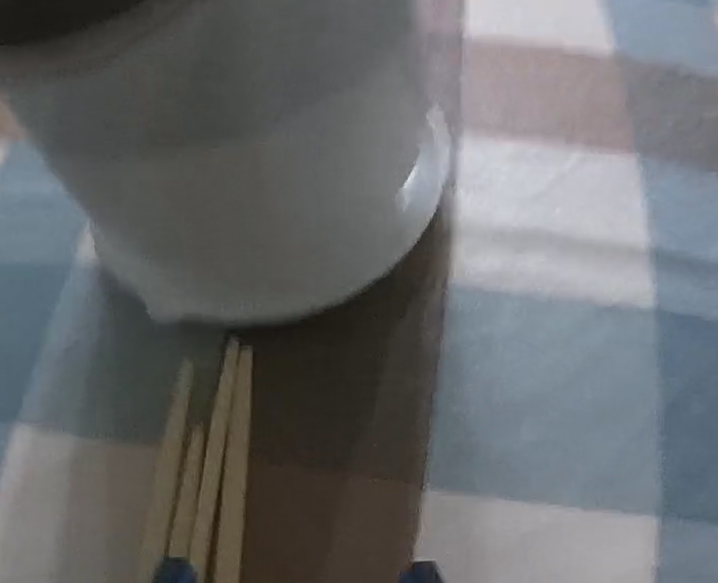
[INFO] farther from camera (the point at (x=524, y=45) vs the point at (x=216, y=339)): the point at (x=524, y=45)
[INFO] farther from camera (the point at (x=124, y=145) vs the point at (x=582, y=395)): the point at (x=582, y=395)
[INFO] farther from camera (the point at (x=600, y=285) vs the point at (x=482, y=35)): the point at (x=482, y=35)
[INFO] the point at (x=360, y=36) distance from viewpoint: 11.0 cm
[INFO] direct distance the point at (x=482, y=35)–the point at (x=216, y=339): 16.5 cm
